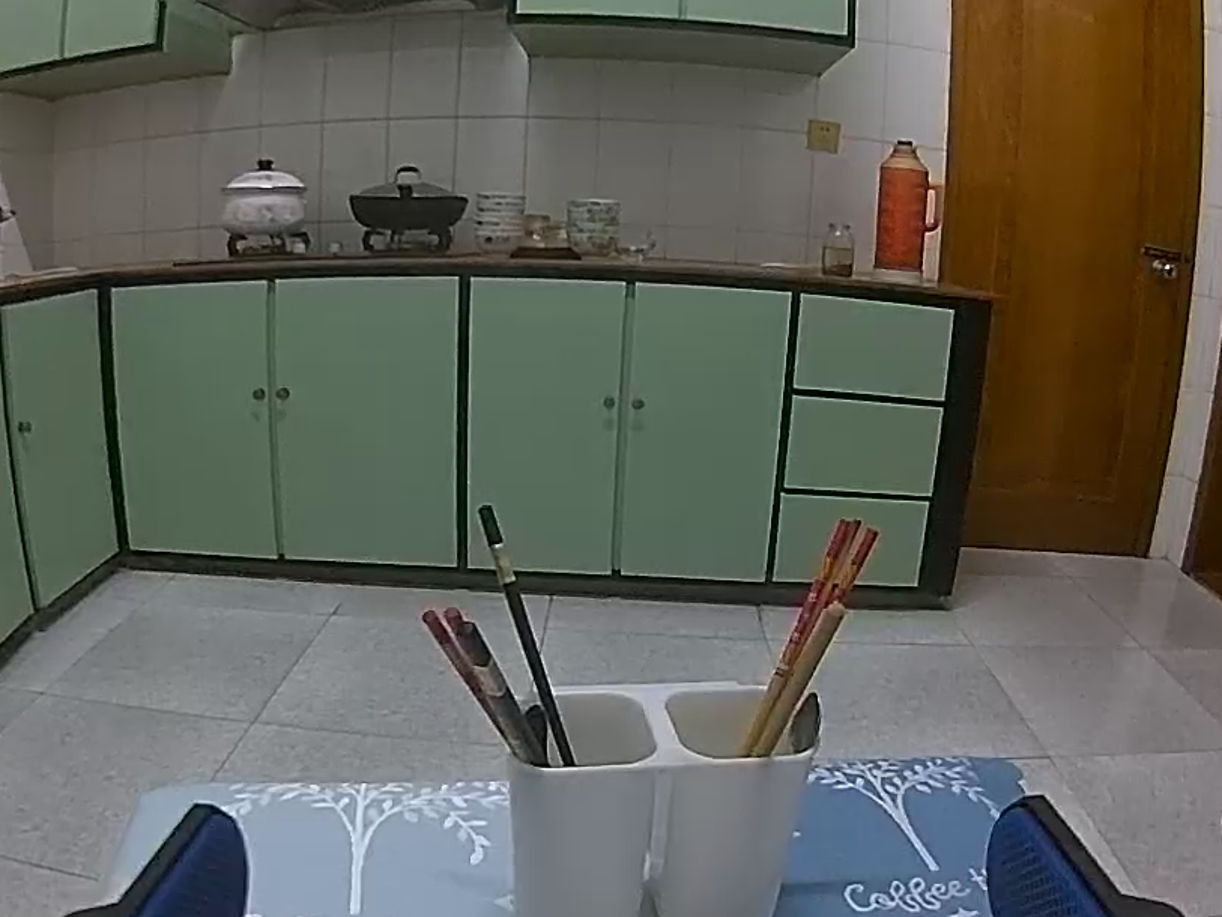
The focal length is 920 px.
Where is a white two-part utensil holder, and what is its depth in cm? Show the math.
Location: (662, 811)
Opposite edges: (511, 820), (798, 810)
Size in pixels = sqrt((798 - 511)**2 + (820 - 810)**2) = 287 px
Physical size ~ 14.1 cm
Distance from the camera = focal length * physical size / size in pixels = 920 * 14.1 / 287 = 45.2 cm
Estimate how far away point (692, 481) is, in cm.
209.5
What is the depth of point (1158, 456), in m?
2.59
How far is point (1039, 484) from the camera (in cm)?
263.0
